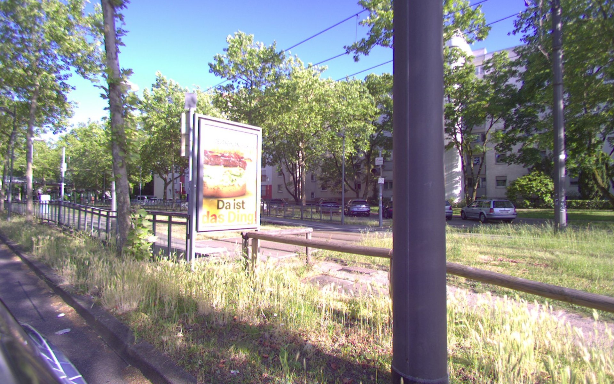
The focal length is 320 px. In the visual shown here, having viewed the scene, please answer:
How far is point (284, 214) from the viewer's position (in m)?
19.3

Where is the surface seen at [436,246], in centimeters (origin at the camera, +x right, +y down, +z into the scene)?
(340, 138, 811)

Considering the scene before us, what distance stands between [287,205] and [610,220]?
19.9 metres

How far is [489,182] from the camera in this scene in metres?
38.5

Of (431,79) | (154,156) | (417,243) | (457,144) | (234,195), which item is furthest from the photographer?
(154,156)

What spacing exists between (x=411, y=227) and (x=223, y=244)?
8748 millimetres

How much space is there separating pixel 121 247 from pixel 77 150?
50.6 meters

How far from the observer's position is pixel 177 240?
10.2m

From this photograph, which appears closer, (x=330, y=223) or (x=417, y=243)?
(x=417, y=243)

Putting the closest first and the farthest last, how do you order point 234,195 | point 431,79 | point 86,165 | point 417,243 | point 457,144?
point 431,79, point 234,195, point 417,243, point 457,144, point 86,165

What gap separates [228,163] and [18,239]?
8285mm

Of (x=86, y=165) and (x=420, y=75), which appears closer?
(x=420, y=75)

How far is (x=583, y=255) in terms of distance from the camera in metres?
7.35

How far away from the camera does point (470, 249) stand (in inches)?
316

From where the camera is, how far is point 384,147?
3931 centimetres

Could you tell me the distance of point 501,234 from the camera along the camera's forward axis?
1197 centimetres

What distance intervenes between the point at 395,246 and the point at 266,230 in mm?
4711

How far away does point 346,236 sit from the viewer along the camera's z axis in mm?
11989

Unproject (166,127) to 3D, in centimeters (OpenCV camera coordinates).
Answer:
(-1188, -538, 2797)

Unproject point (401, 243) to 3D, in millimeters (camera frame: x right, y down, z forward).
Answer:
(2701, 1395, 8691)

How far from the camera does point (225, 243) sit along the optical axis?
31.6ft

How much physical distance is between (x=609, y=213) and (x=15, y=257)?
108ft
